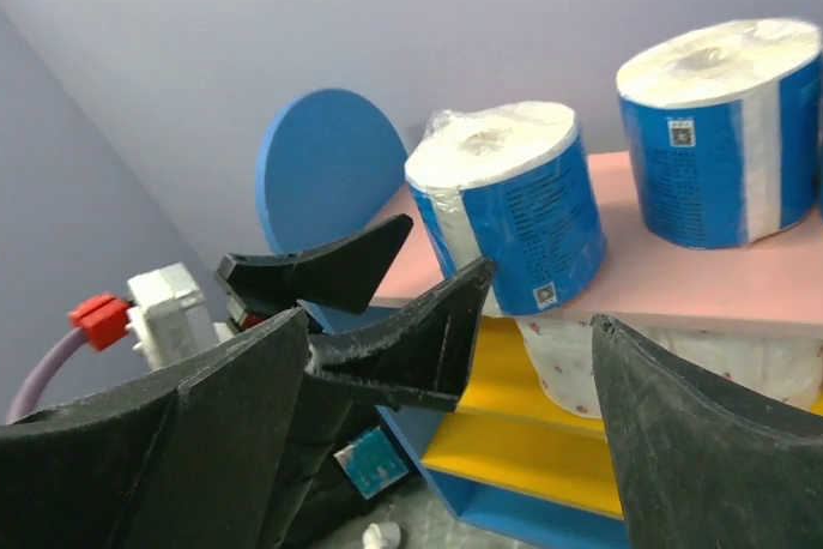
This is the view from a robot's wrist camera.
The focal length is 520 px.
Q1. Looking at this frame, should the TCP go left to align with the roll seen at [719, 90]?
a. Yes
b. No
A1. b

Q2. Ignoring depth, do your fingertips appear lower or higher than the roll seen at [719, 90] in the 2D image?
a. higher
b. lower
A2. b

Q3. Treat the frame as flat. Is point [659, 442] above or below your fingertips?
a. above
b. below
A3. b

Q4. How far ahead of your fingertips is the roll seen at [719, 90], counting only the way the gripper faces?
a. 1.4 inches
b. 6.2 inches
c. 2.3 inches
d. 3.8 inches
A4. b

